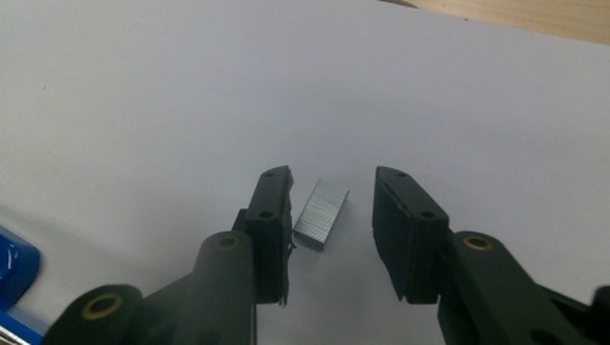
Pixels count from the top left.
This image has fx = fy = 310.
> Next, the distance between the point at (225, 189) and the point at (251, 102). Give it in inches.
1.9
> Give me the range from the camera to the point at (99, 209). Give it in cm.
12.5
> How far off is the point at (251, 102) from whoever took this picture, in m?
0.155
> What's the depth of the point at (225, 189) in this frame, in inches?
5.1
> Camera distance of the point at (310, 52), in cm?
17.4
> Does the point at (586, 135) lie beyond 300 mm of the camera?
No
